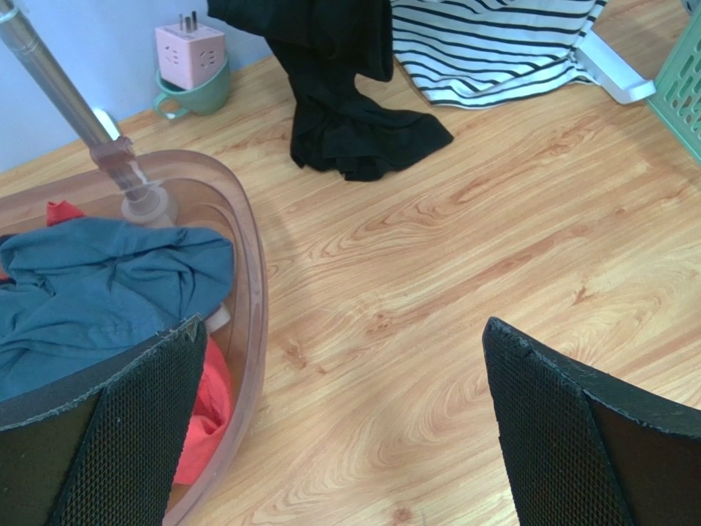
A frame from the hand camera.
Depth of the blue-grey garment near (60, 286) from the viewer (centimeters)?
roughly 45.4 cm

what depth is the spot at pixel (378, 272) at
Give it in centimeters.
roughly 49.5 cm

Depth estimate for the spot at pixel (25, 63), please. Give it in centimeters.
roughly 36.4 cm

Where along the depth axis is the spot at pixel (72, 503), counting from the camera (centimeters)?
roughly 7.6 cm

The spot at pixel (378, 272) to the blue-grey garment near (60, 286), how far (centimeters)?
roughly 31.4 cm

